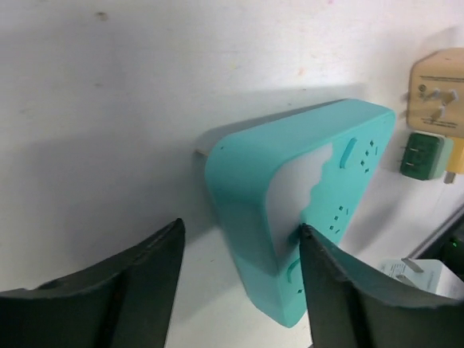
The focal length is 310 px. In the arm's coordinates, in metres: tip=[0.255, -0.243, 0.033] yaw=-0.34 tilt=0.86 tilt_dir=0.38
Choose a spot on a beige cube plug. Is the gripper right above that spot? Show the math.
Beige cube plug: at (459, 85)
Going straight down, the gripper lands at: (241, 230)
Offset right in the picture: about 0.189 m
Offset up in the picture: about 0.065 m
Picture right, in the arm's axes = (cos(yaw), sin(yaw)) = (cos(-0.34), sin(-0.34)) = (0.943, -0.333)
Picture up, in the arm's axes = (-sin(yaw), cos(yaw)) = (0.333, 0.943)
Move = offset right * picture right + offset up * picture up = 0.189 * (0.943, -0.333) + 0.065 * (0.333, 0.943) = (0.200, -0.002) m
Target = tip + move = (0.255, -0.243) + (0.200, -0.002) = (0.455, -0.245) m
Distance to move = sqrt(0.200^2 + (-0.002)^2) = 0.200 m
Lined up (within 0.02 m)? 0.200 >= 0.02, so no
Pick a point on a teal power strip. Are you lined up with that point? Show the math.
Teal power strip: at (285, 173)
Going straight down, the gripper lands at: (241, 230)
Offset right in the picture: about 0.002 m
Offset up in the picture: about 0.035 m
Picture right, in the arm's axes = (cos(yaw), sin(yaw)) = (cos(-0.34), sin(-0.34)) = (0.943, -0.333)
Picture up, in the arm's axes = (-sin(yaw), cos(yaw)) = (0.333, 0.943)
Move = offset right * picture right + offset up * picture up = 0.002 * (0.943, -0.333) + 0.035 * (0.333, 0.943) = (0.014, 0.032) m
Target = tip + move = (0.255, -0.243) + (0.014, 0.032) = (0.269, -0.211) m
Distance to move = sqrt(0.014^2 + 0.032^2) = 0.035 m
Lined up (within 0.02 m)? 0.035 >= 0.02, so no
